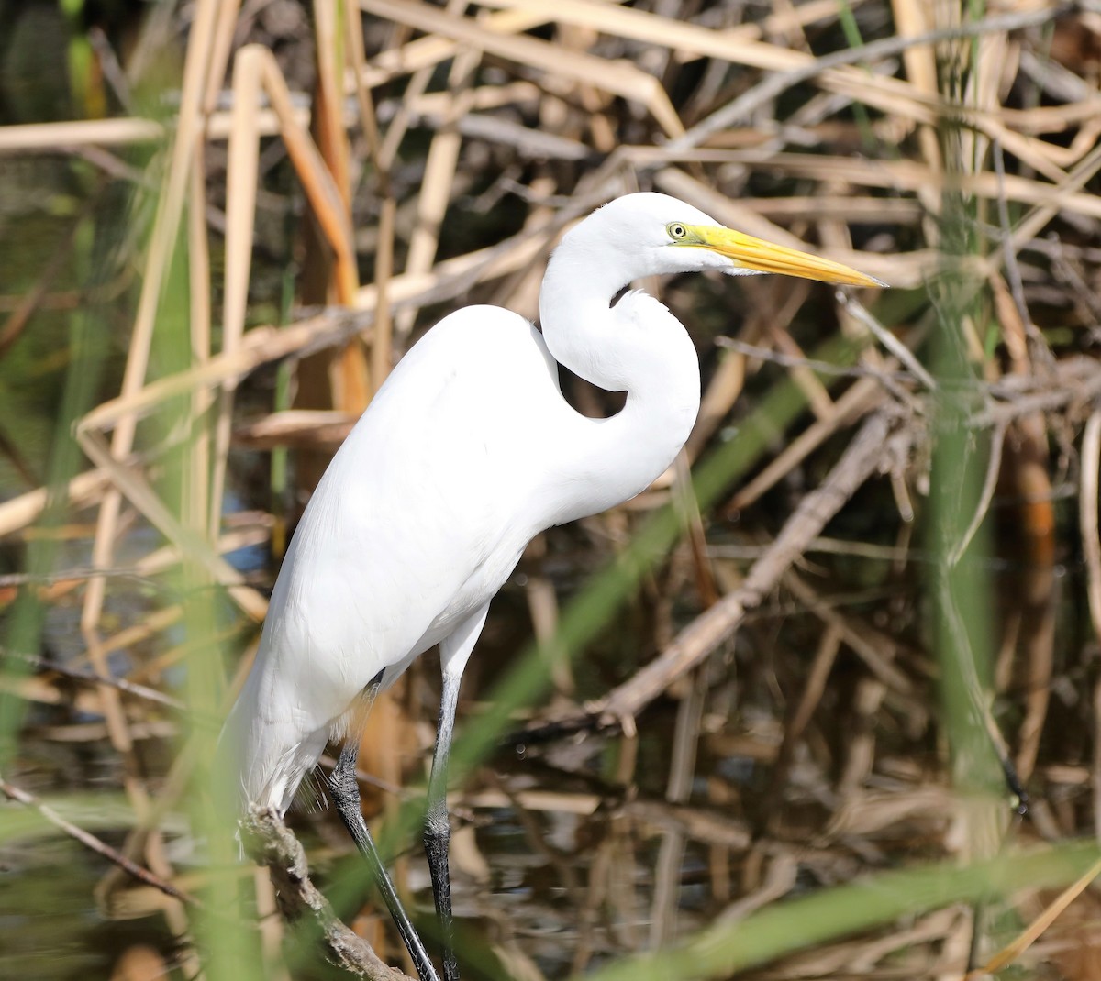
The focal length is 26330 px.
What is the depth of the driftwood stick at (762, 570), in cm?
1486.0
